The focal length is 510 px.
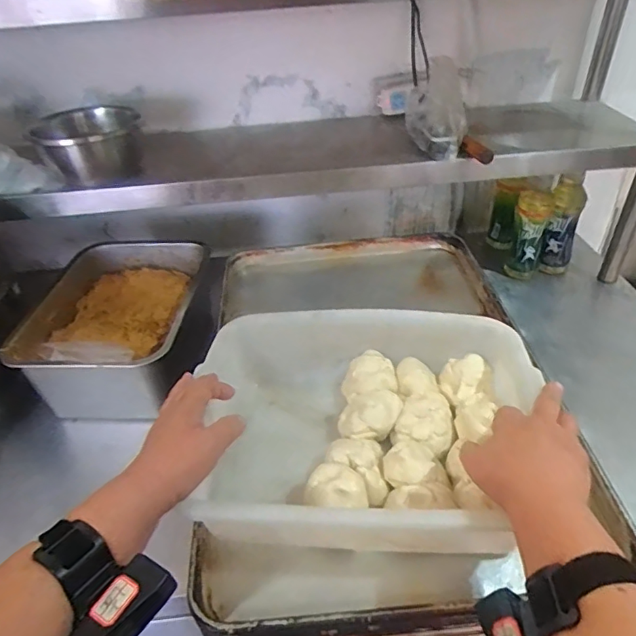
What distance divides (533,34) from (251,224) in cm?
73.8

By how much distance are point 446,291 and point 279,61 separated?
90.1cm

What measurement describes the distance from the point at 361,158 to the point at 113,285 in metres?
0.560

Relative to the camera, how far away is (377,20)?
982mm

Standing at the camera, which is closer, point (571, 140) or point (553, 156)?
point (553, 156)

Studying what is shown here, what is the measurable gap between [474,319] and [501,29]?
0.765 metres

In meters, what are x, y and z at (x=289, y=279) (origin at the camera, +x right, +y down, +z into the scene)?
(-0.050, -0.066, 0.880)

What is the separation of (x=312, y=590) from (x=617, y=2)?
45.85 inches

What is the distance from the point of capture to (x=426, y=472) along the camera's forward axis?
48.7 cm

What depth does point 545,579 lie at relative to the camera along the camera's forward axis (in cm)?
30.9

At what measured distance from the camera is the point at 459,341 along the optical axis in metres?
0.611

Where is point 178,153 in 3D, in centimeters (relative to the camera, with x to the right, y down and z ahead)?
(-26.8, -31.7, 98.0)

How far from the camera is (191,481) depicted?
1.353 feet

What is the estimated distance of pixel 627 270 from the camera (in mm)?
1415

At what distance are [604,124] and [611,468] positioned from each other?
2.472 feet

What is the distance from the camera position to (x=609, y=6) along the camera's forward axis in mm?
997

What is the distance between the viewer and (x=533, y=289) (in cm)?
110.4

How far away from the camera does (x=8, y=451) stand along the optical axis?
2.638 feet

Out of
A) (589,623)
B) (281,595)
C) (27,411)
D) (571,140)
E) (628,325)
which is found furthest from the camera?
(571,140)

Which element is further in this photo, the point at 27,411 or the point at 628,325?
the point at 628,325

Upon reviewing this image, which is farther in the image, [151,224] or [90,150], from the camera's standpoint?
[151,224]

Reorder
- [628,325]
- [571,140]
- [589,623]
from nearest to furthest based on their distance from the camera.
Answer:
[589,623], [628,325], [571,140]

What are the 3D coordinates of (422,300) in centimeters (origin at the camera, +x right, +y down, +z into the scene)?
(16.3, -2.8, 79.6)
